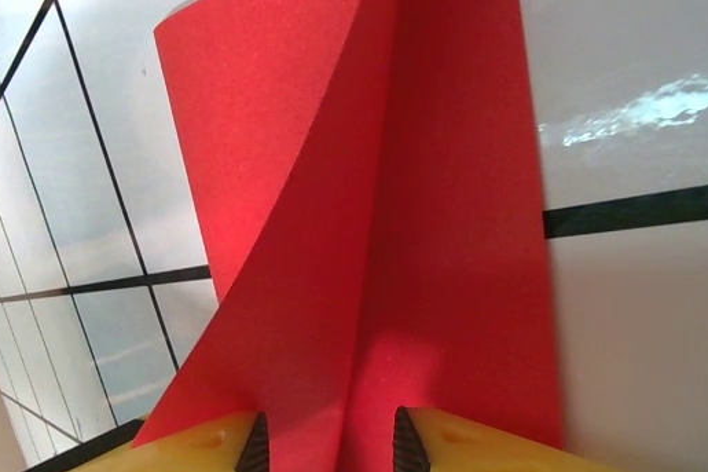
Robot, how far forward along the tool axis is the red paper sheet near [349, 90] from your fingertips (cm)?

Approx. 1.8 cm.

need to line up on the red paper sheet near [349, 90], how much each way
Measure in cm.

Correction is 0.3 cm right and 5.5 cm up.

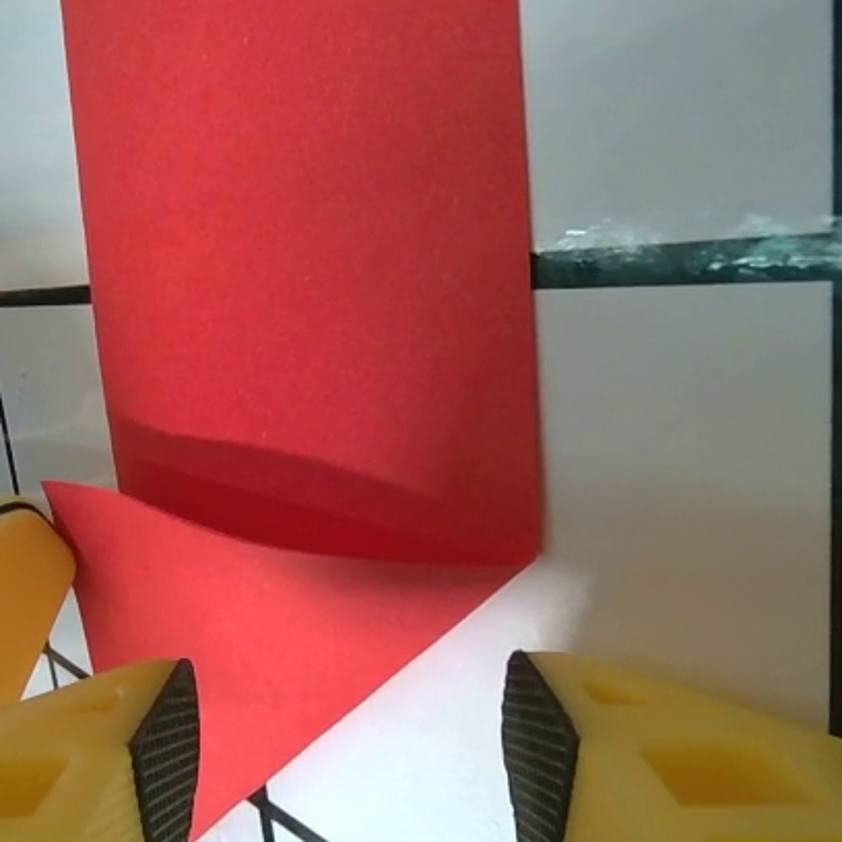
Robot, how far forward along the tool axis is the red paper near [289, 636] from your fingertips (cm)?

Approx. 3.0 cm.

